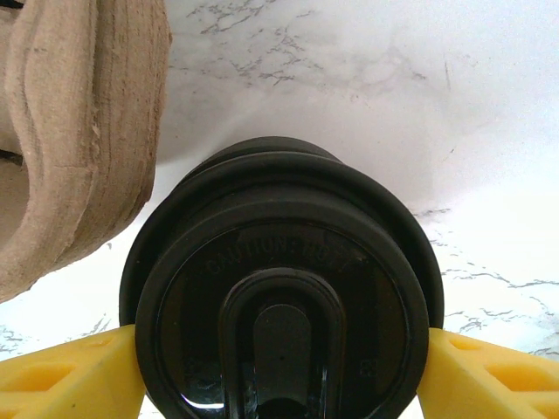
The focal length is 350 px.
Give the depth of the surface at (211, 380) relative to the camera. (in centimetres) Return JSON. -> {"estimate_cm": 8.5}
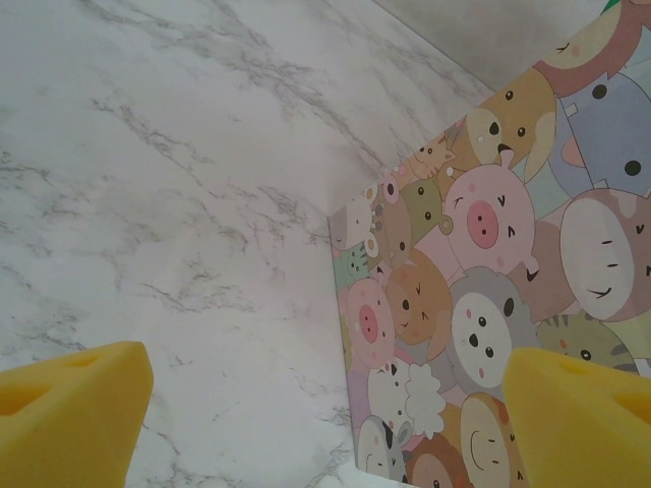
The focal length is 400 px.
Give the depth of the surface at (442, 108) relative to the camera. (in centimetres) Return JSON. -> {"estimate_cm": 50.7}
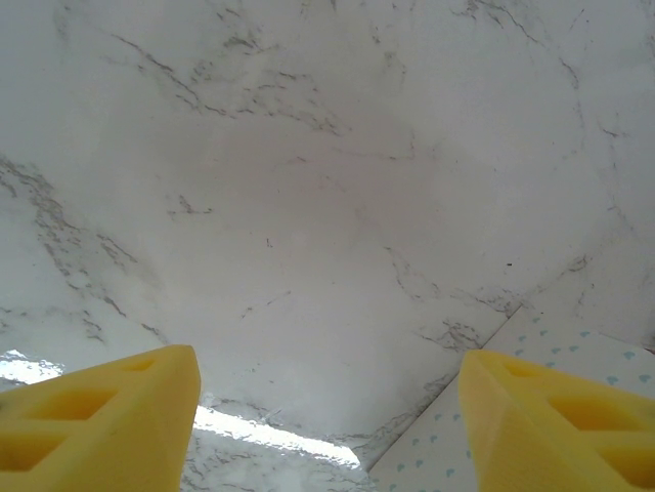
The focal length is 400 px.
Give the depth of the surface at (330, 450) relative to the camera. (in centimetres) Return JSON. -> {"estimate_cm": 17.3}
